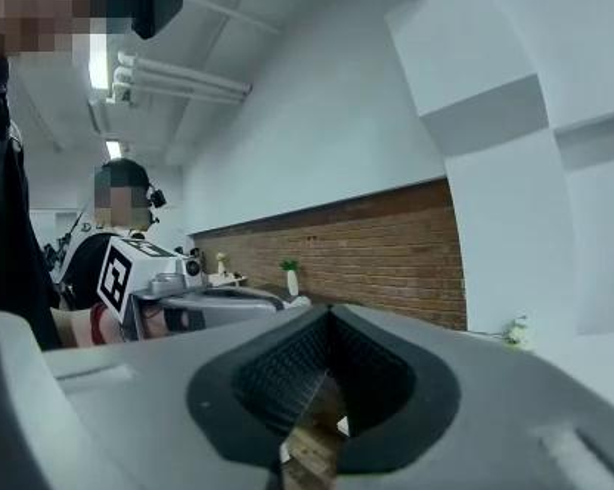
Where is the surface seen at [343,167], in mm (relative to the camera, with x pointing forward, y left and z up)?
(1098, -187, 403)

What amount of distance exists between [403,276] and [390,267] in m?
0.087

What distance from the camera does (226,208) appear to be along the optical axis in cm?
245.0

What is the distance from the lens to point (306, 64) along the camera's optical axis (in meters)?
1.141

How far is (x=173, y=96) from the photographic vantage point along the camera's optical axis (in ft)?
6.847

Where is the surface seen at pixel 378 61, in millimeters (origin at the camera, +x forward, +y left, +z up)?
(789, -329, 864)

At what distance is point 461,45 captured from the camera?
40.2cm

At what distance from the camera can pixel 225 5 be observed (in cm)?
104.9

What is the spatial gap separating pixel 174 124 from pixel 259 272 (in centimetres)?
245.4

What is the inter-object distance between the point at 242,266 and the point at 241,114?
169.1 cm

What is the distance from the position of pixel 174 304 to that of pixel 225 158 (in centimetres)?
248.7

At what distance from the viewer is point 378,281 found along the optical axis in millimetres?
1236

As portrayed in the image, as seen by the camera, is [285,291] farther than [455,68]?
Yes

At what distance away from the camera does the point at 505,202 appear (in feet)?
1.786

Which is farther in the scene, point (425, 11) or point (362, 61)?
point (362, 61)

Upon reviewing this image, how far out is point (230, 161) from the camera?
2193mm

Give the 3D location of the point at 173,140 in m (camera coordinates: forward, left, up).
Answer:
(3.025, 2.161, 1.536)

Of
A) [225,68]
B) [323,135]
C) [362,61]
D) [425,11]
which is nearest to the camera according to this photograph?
[425,11]

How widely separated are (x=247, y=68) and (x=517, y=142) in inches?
89.90

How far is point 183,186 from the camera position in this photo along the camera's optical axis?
4.178m

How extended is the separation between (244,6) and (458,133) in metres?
1.760

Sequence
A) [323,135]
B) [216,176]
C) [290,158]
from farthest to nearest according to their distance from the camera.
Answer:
[216,176] → [290,158] → [323,135]
